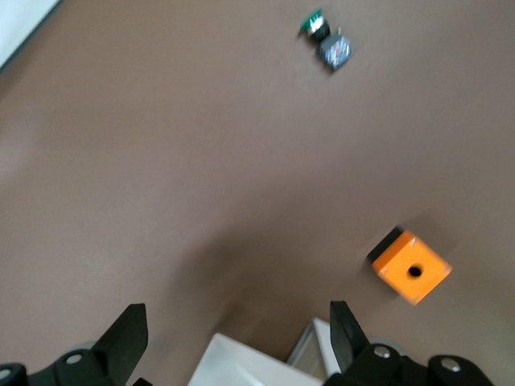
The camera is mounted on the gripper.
[INFO] lateral correction for the orange box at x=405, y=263: Right
[INFO] jaw tips to the orange box forward along the tool axis: 27.7 centimeters
